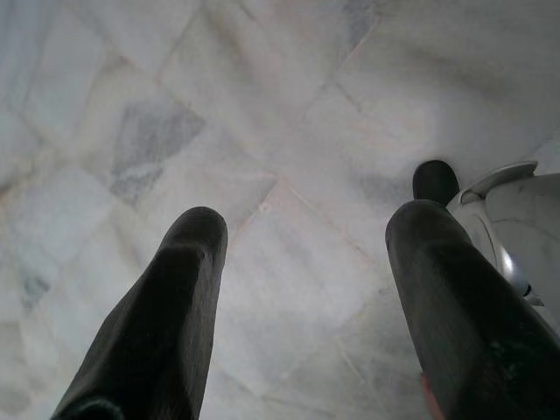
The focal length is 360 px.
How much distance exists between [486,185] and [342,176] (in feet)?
1.133

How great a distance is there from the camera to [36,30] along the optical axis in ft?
2.480

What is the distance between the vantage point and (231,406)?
73.5cm

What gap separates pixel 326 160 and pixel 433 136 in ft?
0.579

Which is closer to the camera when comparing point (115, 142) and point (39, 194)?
point (115, 142)

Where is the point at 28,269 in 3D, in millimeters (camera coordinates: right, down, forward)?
(-598, 143, 834)

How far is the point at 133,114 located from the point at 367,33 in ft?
1.493

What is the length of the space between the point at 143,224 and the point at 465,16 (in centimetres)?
67.5

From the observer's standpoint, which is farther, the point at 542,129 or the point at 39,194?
the point at 39,194

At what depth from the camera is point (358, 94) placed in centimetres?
59.1

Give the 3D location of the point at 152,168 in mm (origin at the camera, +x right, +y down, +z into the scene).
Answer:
(-256, -80, 701)

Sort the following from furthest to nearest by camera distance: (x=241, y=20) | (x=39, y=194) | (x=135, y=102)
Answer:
(x=39, y=194) → (x=135, y=102) → (x=241, y=20)

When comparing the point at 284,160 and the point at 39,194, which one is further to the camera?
the point at 39,194

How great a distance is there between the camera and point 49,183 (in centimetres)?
78.2

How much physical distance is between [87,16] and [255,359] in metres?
0.755

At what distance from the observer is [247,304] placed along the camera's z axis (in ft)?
2.277

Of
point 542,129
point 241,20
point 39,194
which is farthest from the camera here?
point 39,194

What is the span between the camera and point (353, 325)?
651mm

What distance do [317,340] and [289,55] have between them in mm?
517

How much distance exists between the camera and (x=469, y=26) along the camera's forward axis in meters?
0.544

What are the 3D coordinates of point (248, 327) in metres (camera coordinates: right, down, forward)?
(-0.068, 0.233, 0.701)

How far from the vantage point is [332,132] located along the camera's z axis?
60.8 cm

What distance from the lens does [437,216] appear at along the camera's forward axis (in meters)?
0.090
